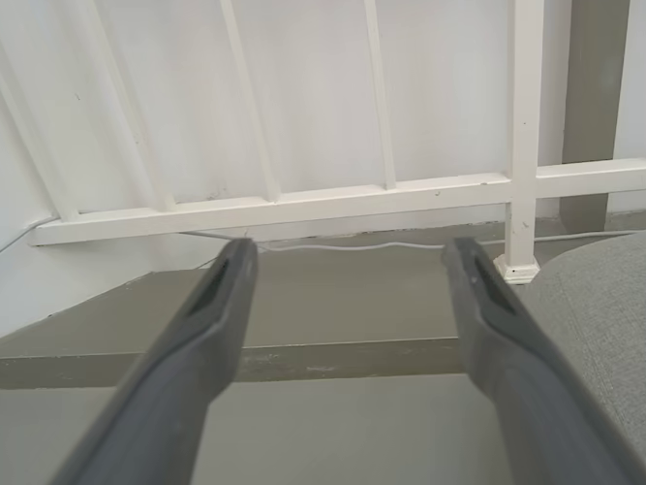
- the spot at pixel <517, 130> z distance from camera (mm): 668
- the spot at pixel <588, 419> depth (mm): 64
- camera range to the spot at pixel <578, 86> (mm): 829
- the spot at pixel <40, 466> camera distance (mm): 723
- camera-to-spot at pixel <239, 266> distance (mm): 101
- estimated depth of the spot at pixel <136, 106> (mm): 728
